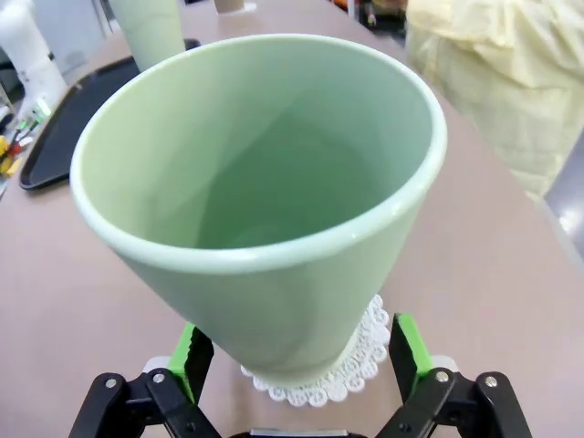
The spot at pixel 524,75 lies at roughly 35.4 cm from the camera.
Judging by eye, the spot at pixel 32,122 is 66.4 cm from the camera.
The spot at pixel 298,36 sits 9.0 cm from the camera.
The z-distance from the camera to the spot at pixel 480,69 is 41.1 cm.
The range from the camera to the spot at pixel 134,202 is 9.1 cm.
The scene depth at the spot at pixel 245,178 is 12.9 cm.
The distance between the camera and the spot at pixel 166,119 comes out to 9.7 cm.
